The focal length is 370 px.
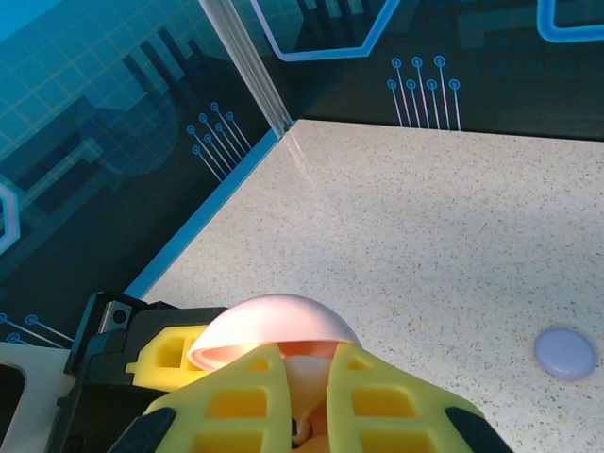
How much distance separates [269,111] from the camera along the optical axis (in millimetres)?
870

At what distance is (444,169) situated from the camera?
1.904ft

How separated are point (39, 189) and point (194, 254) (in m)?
0.271

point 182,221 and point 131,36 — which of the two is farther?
point 182,221

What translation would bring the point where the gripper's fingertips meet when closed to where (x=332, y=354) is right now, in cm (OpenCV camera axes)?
(0.6, -0.4, -0.2)

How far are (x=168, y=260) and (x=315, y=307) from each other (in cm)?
69.2

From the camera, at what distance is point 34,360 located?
133 millimetres

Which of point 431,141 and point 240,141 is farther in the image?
point 240,141

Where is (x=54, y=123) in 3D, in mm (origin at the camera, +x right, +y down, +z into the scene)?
(-397, -171, 583)

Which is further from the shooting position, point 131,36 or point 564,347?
point 131,36

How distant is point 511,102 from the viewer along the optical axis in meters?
0.535

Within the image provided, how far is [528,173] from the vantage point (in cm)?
51.2

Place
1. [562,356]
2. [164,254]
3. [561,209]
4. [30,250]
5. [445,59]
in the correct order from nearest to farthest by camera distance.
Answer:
[562,356] < [561,209] < [445,59] < [30,250] < [164,254]

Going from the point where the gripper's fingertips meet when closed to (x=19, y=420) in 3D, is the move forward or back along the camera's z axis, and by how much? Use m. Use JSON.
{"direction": "forward", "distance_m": 0.031}

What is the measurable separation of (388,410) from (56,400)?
12.8 cm

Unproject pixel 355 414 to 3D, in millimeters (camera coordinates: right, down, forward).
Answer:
(9, 31, 62)

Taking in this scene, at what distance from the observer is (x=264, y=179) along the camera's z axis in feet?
2.506

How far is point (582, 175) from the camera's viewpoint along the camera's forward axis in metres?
0.478

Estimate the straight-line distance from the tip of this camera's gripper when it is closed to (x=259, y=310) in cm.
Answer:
1.9

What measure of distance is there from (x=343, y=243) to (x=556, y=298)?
0.279 metres

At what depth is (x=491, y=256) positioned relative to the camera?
459 millimetres

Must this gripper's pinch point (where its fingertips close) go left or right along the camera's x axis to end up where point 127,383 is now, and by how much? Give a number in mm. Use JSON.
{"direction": "left", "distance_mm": 59}

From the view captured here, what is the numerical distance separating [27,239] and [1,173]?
4.34 inches

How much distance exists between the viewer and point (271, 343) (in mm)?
91

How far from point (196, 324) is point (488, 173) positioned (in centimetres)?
53.2

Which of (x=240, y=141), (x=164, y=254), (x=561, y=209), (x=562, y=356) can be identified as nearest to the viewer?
(x=562, y=356)

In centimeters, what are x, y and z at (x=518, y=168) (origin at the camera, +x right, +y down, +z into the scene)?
(30.8, -8.8, 52.4)
